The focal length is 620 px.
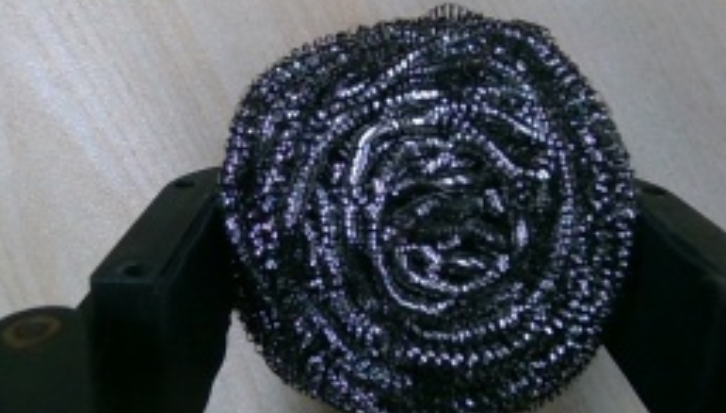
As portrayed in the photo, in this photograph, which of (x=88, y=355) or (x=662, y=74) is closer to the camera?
(x=88, y=355)

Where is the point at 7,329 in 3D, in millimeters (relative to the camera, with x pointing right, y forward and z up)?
(-38, 65, -13)

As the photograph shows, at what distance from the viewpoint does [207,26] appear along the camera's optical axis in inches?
4.48

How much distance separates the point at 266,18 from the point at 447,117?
63 mm

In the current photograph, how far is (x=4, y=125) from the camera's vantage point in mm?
115

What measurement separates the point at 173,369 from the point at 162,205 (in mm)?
24

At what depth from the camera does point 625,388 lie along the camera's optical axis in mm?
116

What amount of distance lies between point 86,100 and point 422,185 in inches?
3.18

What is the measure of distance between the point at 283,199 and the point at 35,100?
0.077 meters

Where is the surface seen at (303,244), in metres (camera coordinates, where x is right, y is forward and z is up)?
(-0.006, 0.065, -0.004)

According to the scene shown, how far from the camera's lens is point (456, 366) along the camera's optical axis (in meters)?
0.066

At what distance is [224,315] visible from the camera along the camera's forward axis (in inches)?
3.36

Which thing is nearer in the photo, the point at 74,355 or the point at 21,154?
the point at 74,355

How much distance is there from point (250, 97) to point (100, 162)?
0.060 metres

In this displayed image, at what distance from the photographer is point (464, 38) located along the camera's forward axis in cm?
6.4

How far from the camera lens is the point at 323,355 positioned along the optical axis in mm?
67

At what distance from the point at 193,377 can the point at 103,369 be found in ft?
0.039

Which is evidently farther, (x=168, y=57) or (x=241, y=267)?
(x=168, y=57)

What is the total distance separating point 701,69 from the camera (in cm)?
11.3

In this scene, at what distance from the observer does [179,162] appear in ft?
0.378

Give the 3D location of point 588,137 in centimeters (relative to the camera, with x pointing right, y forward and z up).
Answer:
(2.4, 6.5, 0.7)
